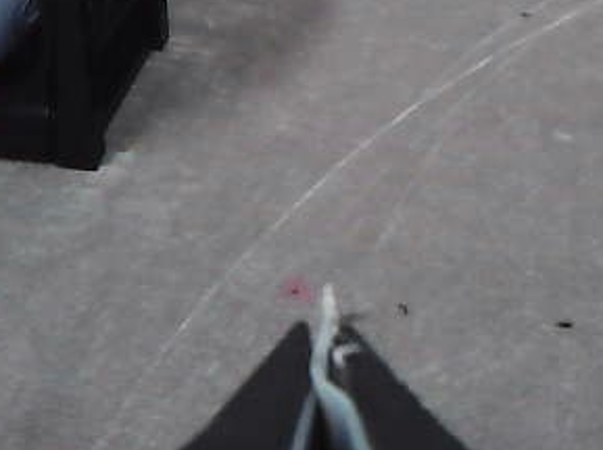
How much distance separates the camera from the spot at 138,319?
1: 18.0 cm
2: 30.5 cm
2
What's the depth of the spot at 366,121 in this frame?
1: 89.2 cm
2: 18.5 cm
3: 40.7 cm
3
Which is farther from the spot the photo was taken from, the spot at 407,232 or the spot at 370,405?
1: the spot at 370,405
2: the spot at 407,232
2
Depth to the spot at 430,428, please.
1: 28.9 cm
2: 9.9 cm
3: 16.9 cm
4: 5.8 cm
2
Tell me the distance between the spot at 138,319 and the spot at 407,232.
1: 17.0 cm
2: 10.4 cm
2
If you measured from the camera, would the spot at 113,180 or the spot at 117,323 be closer?
1: the spot at 113,180
2: the spot at 117,323
2
